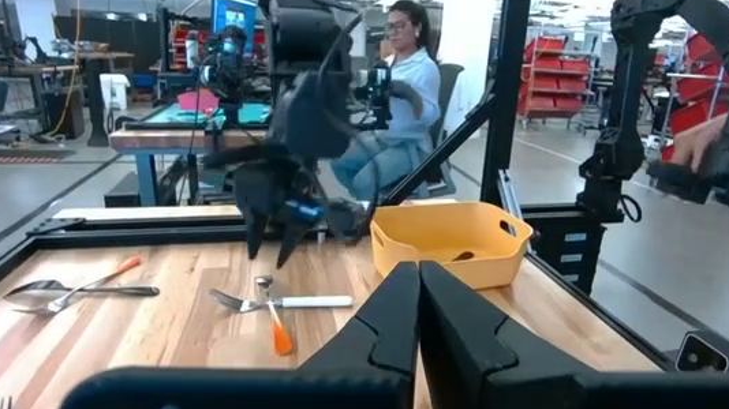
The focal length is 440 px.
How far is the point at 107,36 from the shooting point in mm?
4645

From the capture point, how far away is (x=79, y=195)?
347.2cm

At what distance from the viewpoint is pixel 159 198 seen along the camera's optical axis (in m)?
1.769

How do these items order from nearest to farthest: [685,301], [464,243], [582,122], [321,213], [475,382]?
[475,382] → [321,213] → [464,243] → [685,301] → [582,122]

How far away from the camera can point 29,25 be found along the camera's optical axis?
4640 millimetres

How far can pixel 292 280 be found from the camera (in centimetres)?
60.2

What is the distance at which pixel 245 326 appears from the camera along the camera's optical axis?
49.6 centimetres

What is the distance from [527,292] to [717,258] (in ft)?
9.879

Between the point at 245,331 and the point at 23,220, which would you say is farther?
the point at 23,220

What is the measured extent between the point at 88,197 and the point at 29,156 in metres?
1.866

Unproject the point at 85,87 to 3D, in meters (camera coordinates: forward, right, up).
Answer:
(4.877, -3.023, 1.266)

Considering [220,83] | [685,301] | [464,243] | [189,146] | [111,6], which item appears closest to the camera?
[464,243]

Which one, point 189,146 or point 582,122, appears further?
point 582,122

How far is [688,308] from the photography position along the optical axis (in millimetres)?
2172

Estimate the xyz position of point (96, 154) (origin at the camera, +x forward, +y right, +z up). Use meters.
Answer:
(4.749, -2.828, 0.526)

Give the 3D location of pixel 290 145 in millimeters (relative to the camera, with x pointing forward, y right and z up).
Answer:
(401, -66, 53)

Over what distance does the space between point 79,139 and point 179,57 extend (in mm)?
3002

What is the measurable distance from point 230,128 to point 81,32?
159.46 inches

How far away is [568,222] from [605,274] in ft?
6.604

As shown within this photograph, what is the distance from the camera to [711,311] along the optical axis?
2148mm

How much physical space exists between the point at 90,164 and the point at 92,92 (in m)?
0.937

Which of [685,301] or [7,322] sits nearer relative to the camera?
[7,322]

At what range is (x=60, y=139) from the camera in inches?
197.04
